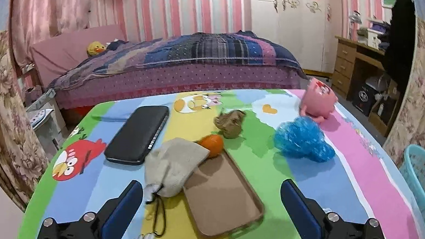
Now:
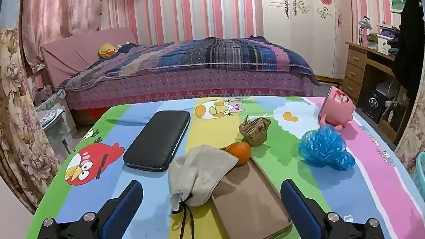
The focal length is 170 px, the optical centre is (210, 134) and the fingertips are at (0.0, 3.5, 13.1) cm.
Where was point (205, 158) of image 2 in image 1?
[177, 151]
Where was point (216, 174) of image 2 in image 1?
[186, 166]
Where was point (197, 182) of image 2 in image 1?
[168, 173]
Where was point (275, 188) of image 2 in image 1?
[247, 180]
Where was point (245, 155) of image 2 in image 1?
[216, 147]
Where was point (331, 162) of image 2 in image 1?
[308, 154]
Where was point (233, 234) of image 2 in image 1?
[202, 224]
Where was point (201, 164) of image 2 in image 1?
[173, 156]
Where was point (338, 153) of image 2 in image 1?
[315, 144]
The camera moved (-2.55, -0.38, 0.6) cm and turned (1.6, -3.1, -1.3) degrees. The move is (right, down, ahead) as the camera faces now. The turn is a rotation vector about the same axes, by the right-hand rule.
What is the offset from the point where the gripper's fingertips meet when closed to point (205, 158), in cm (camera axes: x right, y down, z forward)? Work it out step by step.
Same point in image 1: (177, 151)
Lens distortion: small
Corrected for the turn = (177, 151) rotated by (-1.6, 3.1, 1.3) degrees = (186, 155)
Shift in x = 186 - 205 = -19 px
Pixels from centre = 186 - 210 = -24 px
Depth = (focal length * move right - pixels from centre * move ahead) / shift = (170 * (-2.55) - (-24) * 0.6) / (-19) = (-433.5 - (-14.4)) / (-19) = -419.1 / (-19) = 22.1 cm
Right of the camera = (x - centre x) * depth / focal length = (205 - 210) * 22.1 / 170 = -0.7 cm
Down from the camera = (y - centre y) * depth / focal length = (158 - 134) * 22.1 / 170 = 3.1 cm
From the fingertips = (right, down, depth) - fingertips = (-0.7, 3.1, 22.1) - (0.0, 3.5, 13.1) = (-0.7, -0.4, 9.0) cm
Between the fingers? no
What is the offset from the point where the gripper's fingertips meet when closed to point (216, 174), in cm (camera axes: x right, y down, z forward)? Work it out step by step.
Same point in image 1: (186, 166)
Lens distortion: small
Corrected for the turn = (186, 166) rotated by (-1.6, 3.1, 1.3) degrees = (194, 170)
Shift in x = 194 - 216 = -22 px
Pixels from centre = 194 - 210 = -16 px
Depth = (focal length * move right - pixels from centre * move ahead) / shift = (170 * (-2.55) - (-16) * 0.6) / (-22) = (-433.5 - (-9.6)) / (-22) = -423.9 / (-22) = 19.3 cm
Right of the camera = (x - centre x) * depth / focal length = (216 - 210) * 19.3 / 170 = 0.7 cm
Down from the camera = (y - centre y) * depth / focal length = (174 - 134) * 19.3 / 170 = 4.5 cm
From the fingertips = (right, down, depth) - fingertips = (0.7, 4.5, 19.3) - (0.0, 3.5, 13.1) = (0.7, 1.0, 6.2) cm
Between the fingers? no
